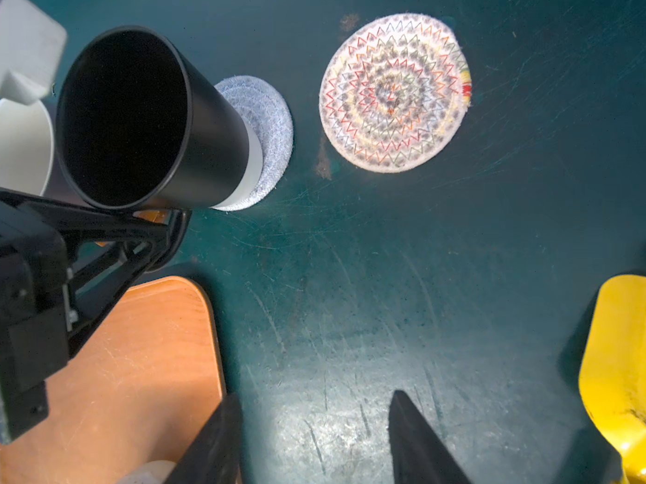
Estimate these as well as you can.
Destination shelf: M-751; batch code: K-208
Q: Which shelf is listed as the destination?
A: The destination shelf is M-751.
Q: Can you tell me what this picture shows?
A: A scuffed dark green surface holds a black mug, round coasters, an orange tray and a yellow object, with black gripper parts in view.
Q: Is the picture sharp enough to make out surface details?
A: Yes, it's fairly sharp.
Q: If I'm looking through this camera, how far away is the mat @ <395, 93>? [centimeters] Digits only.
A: 22.9
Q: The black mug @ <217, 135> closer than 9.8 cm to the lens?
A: no
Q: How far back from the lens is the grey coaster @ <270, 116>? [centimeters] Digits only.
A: 25.5
